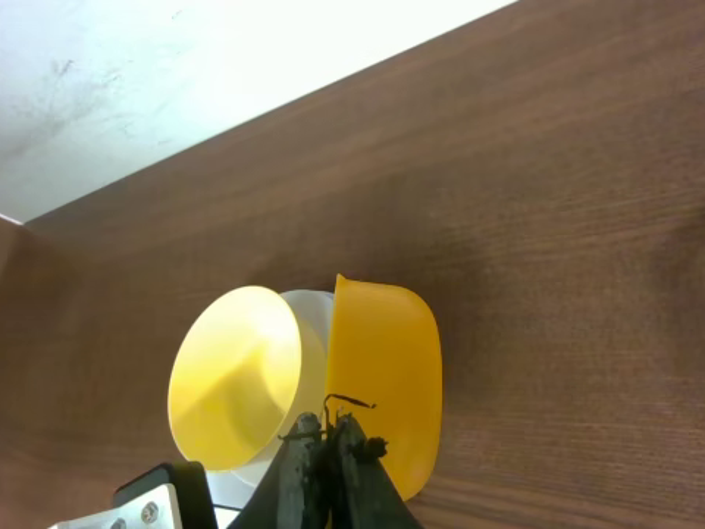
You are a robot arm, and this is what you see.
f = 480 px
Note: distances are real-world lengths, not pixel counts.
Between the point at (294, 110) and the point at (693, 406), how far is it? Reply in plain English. I get 0.457 metres.
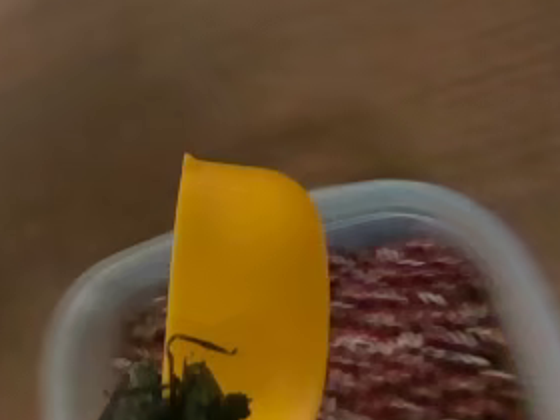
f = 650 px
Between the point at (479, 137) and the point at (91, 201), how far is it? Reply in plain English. I get 0.184 metres.
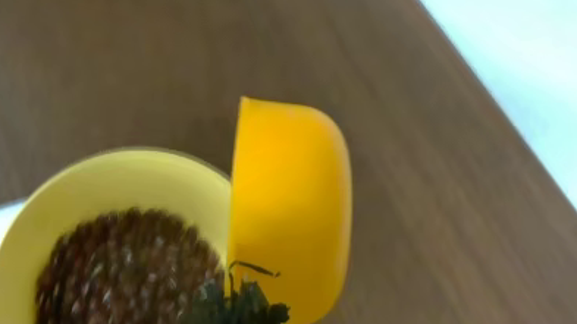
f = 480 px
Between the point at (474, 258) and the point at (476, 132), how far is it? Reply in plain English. I get 0.112 metres.
